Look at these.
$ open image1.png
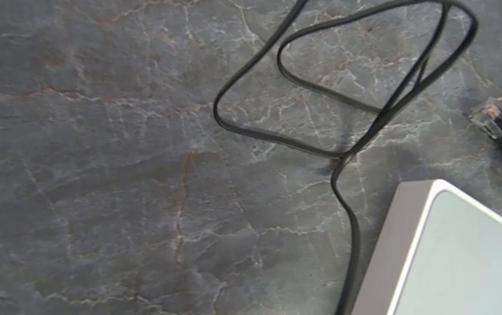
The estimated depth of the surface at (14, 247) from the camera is 10.9 centimeters.
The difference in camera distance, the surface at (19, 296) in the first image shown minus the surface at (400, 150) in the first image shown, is -4.2 centimeters.
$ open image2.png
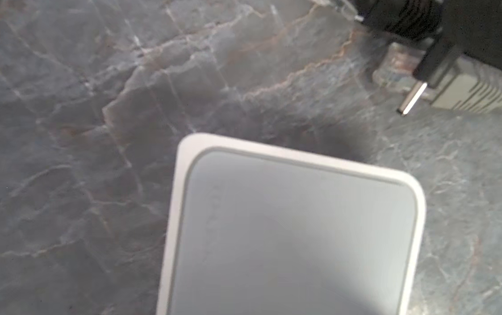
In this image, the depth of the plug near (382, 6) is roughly 9.3 centimeters.
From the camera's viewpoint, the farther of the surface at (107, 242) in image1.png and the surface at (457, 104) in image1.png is the surface at (457, 104) in image1.png.
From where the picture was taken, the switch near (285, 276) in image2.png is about 7.7 centimeters away.
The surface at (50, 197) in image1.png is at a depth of 11.3 centimeters.
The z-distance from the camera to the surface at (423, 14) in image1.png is 16.1 centimeters.
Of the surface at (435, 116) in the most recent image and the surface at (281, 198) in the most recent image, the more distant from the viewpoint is the surface at (435, 116) in the most recent image.
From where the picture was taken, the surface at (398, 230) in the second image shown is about 8.1 centimeters away.
